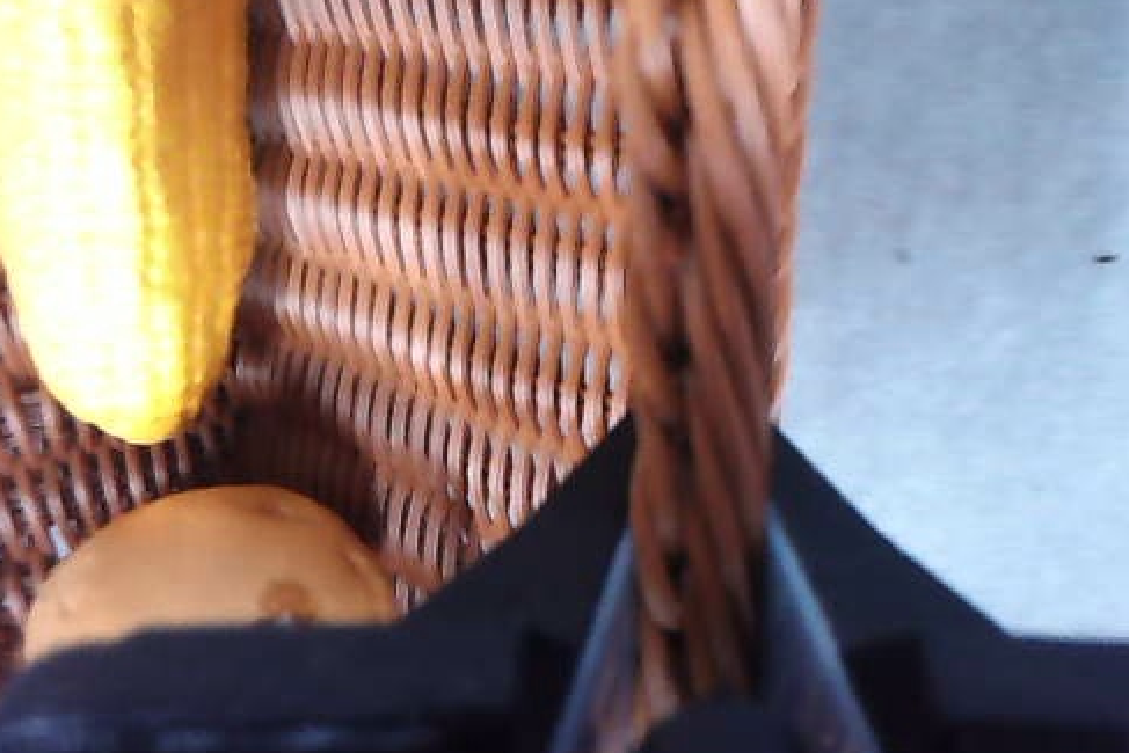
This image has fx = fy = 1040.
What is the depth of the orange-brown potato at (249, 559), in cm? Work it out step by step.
Real span ~ 6.1 cm
Opposite edges: (45, 583), (368, 546)
Apparent span = sqrt((368 - 45)**2 + (583 - 546)**2) = 325 px
Distance = focal length * real span / apparent span = 1040 * 6.1 / 325 = 19.5 cm
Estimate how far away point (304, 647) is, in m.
0.057
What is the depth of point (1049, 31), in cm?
27.9
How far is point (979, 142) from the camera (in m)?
0.288
